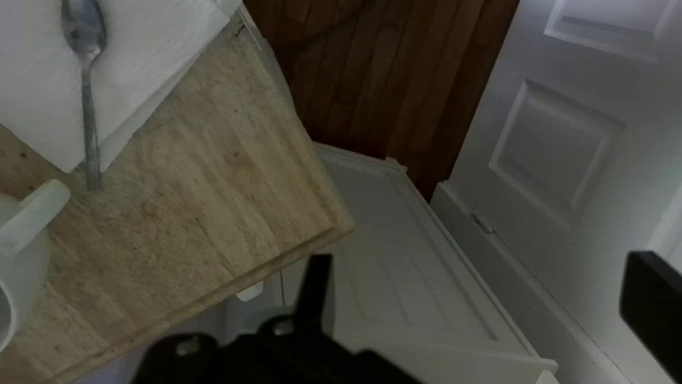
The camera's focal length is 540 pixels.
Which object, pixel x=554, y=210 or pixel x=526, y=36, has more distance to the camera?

pixel x=526, y=36

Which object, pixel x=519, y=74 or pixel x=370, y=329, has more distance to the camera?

pixel x=519, y=74

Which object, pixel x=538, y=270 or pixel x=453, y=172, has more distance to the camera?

pixel x=453, y=172

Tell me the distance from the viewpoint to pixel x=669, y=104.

approx. 83.8 cm

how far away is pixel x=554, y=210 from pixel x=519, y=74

approx. 40.6 cm

